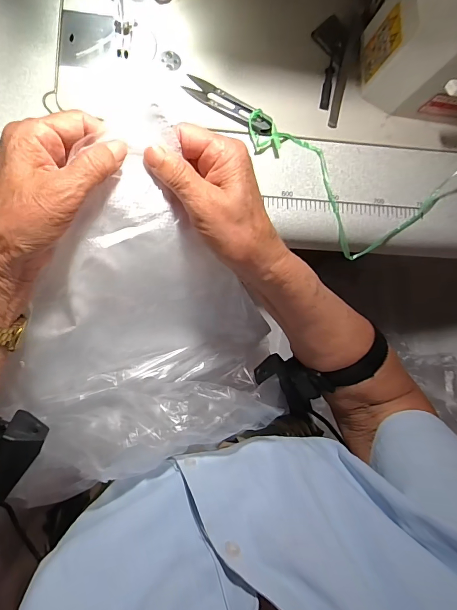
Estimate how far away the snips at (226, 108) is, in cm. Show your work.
Edge pixels: (182, 85), (270, 134)
True size ≈ 10.4 cm
Apparent size = √((270 − 182)² + (134 − 85)²) = 101 px
Focal length ≈ 340 px
Distance from the camera = focal length × true size / apparent size = 340 × 10.4 / 101 = 35.0 cm
